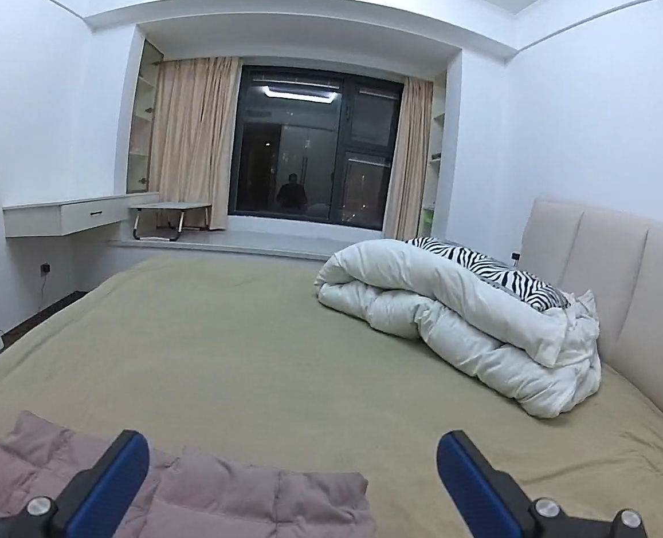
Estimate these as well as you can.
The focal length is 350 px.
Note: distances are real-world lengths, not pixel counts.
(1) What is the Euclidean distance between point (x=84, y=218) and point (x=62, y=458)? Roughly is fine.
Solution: 75 inches.
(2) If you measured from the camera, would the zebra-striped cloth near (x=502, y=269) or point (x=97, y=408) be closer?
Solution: Point (x=97, y=408).
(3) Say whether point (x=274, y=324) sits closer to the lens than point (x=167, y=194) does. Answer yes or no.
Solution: Yes.
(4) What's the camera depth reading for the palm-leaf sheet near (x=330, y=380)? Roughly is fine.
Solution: There isn't a palm-leaf sheet in this view.
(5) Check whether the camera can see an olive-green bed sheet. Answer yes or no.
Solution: Yes.
